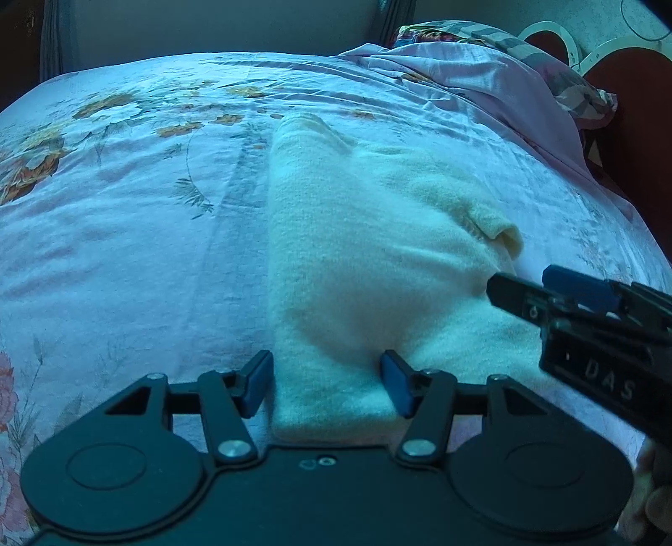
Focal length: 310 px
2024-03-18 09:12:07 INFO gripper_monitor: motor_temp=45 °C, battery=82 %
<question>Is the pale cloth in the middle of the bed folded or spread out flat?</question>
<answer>mostly folded</answer>
<question>Quick one: depth of the point at (172, 295) in cm?</question>
<answer>about 16.5 centimetres</answer>
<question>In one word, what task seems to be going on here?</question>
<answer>Folding</answer>
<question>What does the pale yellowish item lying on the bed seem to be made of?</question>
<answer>soft, fuzzy fabric</answer>
<question>Work out whether the bedsheet near (126, 235) or the point at (213, 60) is the more distant one.</question>
<answer>the point at (213, 60)</answer>
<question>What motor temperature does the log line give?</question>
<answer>The motor temperature is 45 °C.</answer>
